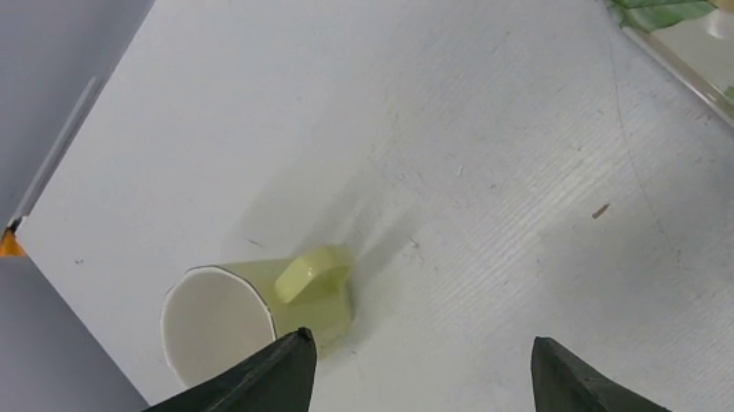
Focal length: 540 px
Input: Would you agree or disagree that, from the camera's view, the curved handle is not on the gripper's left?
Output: Disagree.
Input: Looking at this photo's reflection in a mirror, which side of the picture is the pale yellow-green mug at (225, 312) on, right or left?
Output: Right.
